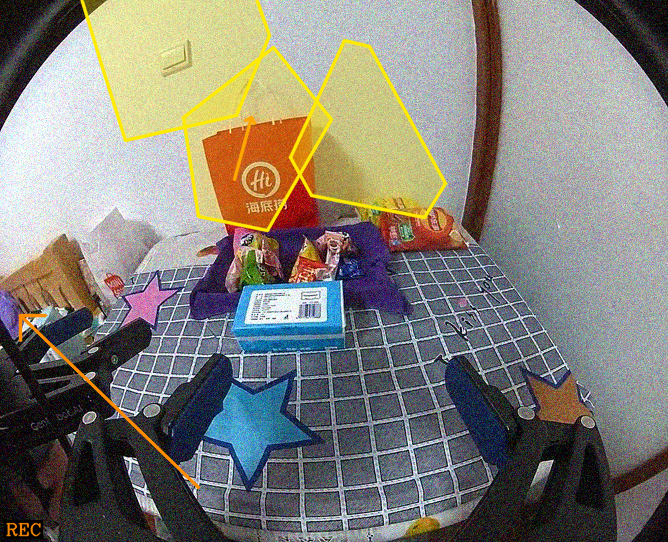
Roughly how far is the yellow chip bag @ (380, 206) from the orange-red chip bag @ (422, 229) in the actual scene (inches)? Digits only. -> 5.0
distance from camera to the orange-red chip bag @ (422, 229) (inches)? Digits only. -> 20.6
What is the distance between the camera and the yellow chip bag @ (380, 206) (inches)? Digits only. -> 23.3
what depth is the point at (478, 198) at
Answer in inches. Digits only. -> 26.1
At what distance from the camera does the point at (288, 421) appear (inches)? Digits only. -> 10.9
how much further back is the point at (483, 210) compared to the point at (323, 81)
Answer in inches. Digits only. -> 8.3
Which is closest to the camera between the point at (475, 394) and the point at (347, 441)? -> point at (475, 394)
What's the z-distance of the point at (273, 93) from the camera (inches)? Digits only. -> 18.4
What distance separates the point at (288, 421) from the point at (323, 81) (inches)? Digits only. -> 26.3
